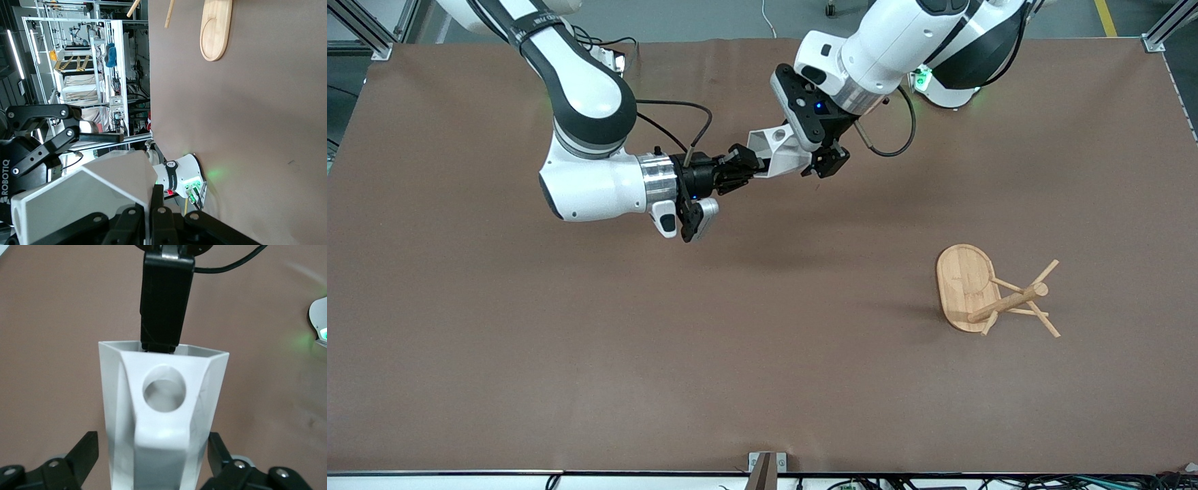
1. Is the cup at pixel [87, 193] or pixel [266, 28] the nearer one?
the cup at pixel [87, 193]
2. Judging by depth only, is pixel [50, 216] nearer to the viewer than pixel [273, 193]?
yes
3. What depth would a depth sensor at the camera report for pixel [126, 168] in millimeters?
156 millimeters
